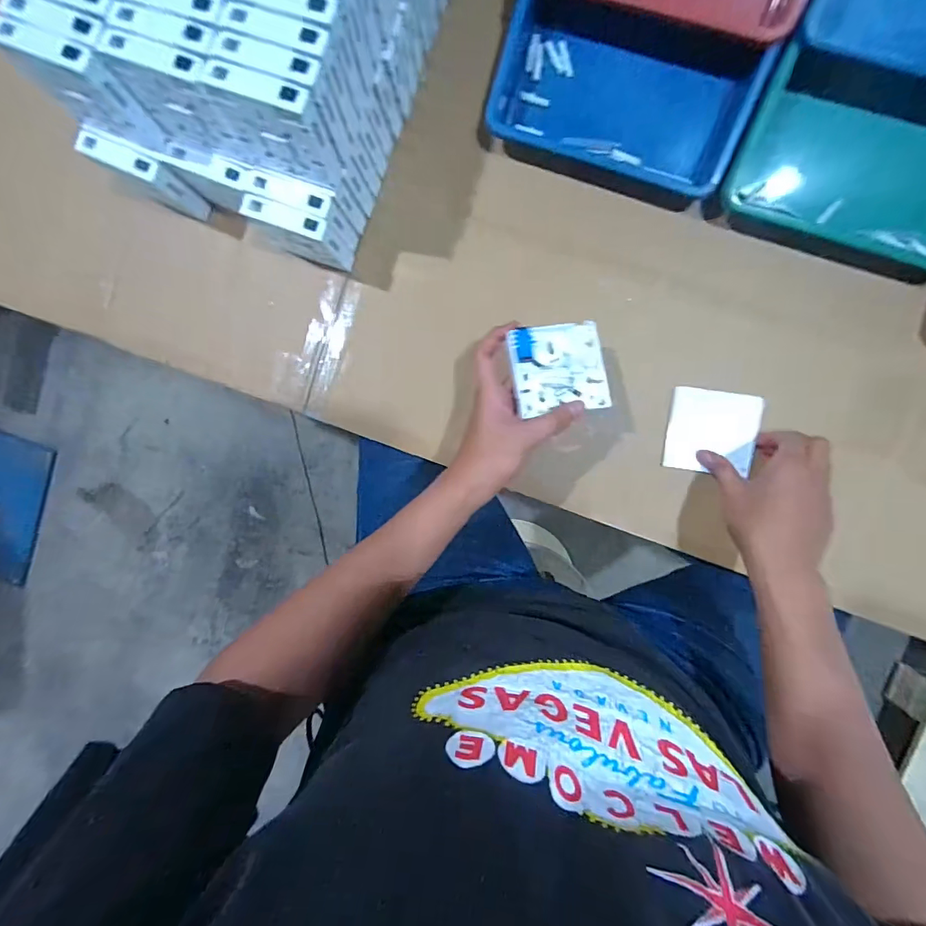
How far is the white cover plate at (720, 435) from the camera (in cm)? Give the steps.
Endpoints: (667, 424), (757, 437)
Real size ≈ 9.6 cm
Size in the image = √((757 − 667)² + (437 − 424)²) = 91 px
Focal length ≈ 460 px
Distance from the camera = focal length × real size ÷ size in the image = 460 × 9.6 ÷ 91 = 48.5 cm
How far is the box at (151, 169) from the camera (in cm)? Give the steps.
Endpoints: (78, 131), (211, 214)
Real size ≈ 16.8 cm
Size in the image = √((211 − 78)² + (214 − 131)²) = 157 px
Distance from the camera = focal length × real size ÷ size in the image = 460 × 16.8 ÷ 157 = 49.2 cm
